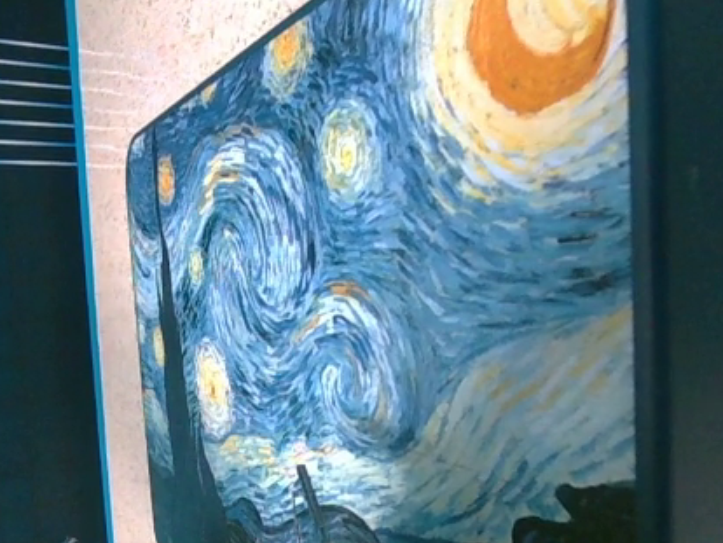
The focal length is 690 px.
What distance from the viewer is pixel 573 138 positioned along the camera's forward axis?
0.232 ft

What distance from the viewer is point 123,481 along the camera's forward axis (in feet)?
1.827

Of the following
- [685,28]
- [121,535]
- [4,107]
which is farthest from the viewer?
[4,107]

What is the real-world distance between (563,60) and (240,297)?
0.279 feet

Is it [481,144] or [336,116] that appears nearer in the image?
[481,144]

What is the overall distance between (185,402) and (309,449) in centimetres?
6.3

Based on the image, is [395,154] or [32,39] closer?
[395,154]

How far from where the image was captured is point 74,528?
2.158 feet

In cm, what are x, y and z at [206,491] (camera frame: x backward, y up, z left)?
(-16.0, -5.3, 3.7)

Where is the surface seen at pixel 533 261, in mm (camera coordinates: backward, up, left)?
(-75, 1, -19)

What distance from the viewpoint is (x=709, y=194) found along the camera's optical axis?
0.069m

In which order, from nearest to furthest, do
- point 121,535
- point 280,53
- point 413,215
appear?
point 413,215 → point 280,53 → point 121,535

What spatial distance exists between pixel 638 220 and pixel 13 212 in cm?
67.8

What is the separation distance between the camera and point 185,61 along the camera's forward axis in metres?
0.376

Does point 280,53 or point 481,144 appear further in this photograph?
point 280,53

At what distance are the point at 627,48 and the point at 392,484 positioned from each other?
64mm

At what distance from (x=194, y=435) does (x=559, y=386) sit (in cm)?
11.4

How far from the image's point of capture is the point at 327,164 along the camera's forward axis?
0.108 metres

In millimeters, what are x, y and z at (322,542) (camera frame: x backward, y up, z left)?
(-114, -47, 7)

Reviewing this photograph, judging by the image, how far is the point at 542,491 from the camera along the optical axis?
0.246 ft

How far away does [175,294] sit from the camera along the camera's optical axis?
0.557ft

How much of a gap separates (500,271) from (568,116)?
0.018m

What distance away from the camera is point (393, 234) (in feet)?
0.312
